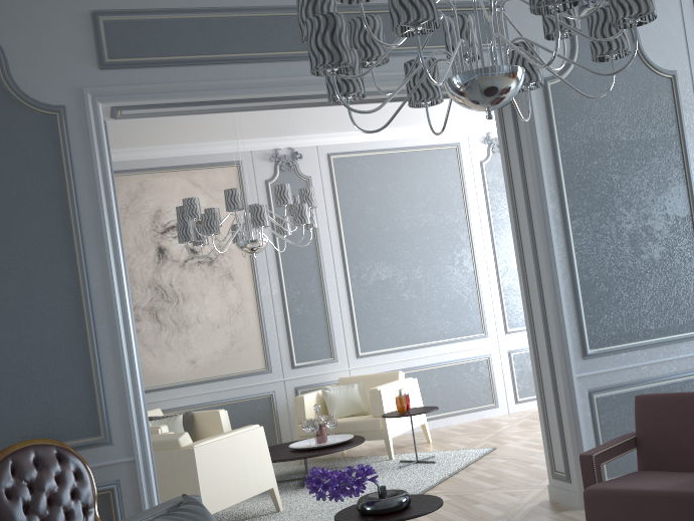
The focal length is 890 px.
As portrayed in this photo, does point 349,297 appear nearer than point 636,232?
No

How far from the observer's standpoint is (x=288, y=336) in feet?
25.4

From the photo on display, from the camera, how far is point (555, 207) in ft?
14.6

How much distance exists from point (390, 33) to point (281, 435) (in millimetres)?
4279

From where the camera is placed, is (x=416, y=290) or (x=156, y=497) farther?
(x=416, y=290)

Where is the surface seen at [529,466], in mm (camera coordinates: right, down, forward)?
(1176, 1325, 5630)

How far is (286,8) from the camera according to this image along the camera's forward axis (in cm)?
418

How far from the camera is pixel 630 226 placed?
15.0 feet

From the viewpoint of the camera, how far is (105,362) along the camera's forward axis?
3815 mm

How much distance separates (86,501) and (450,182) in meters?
5.39

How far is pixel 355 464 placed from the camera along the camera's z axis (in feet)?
21.9

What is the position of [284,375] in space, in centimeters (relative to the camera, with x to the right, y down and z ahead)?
(-53, 100, 769)

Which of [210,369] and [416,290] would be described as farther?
[416,290]

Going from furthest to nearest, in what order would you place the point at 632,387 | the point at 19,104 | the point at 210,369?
the point at 210,369 > the point at 632,387 > the point at 19,104

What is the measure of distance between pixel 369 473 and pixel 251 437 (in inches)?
85.6

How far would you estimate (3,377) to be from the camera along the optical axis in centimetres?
370

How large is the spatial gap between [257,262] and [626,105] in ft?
12.8

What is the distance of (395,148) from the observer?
817 cm

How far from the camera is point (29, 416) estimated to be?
3.71m

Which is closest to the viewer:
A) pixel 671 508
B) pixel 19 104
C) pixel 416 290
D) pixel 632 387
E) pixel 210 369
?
pixel 671 508

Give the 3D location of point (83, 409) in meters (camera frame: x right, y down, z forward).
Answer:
(-1.10, 0.62, 3.77)

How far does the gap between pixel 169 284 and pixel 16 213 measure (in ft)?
12.3

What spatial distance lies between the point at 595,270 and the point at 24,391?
8.99 feet
